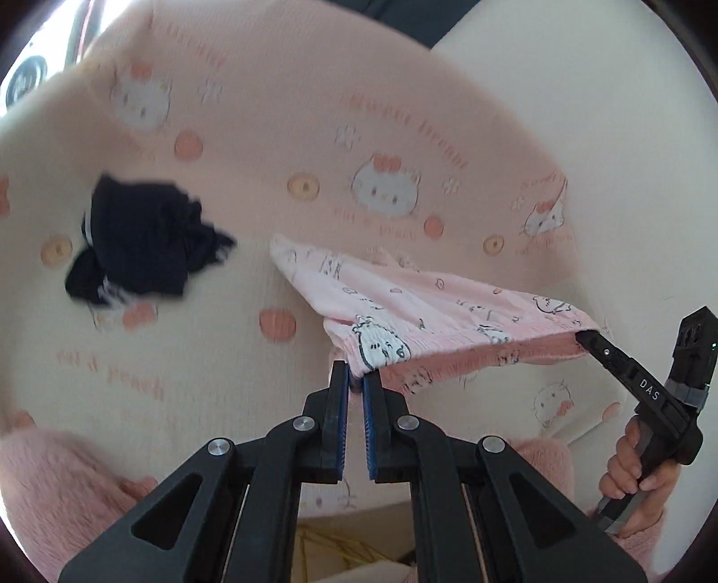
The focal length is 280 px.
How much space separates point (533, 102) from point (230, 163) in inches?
32.34

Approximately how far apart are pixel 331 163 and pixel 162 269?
15.88 inches

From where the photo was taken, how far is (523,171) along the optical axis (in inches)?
25.14

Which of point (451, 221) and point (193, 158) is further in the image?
point (451, 221)

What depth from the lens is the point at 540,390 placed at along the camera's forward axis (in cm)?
57.0

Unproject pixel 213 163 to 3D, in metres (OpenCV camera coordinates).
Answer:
(-0.292, -0.281, 0.467)

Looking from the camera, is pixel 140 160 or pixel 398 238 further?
pixel 398 238

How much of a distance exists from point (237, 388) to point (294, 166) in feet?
1.466

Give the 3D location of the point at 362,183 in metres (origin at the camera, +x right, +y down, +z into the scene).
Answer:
(0.015, -0.261, 0.584)

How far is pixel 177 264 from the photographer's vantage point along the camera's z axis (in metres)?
0.323

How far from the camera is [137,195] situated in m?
0.345

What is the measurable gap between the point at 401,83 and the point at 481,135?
0.246 meters

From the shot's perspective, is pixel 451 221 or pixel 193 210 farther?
pixel 451 221

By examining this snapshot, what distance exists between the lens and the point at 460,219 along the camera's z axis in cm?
71.0

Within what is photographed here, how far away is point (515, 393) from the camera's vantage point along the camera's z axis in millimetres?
538

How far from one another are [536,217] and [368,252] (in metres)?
0.587

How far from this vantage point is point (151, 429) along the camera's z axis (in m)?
0.224

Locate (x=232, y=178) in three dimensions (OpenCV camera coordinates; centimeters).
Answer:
(-24.7, -24.4, 47.9)

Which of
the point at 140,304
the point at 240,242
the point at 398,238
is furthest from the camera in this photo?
the point at 398,238

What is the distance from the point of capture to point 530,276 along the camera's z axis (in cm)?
71.3

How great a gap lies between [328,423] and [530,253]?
86.0 centimetres

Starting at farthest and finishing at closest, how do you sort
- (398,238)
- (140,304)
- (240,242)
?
(398,238) → (240,242) → (140,304)

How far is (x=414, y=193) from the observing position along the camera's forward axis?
0.637m
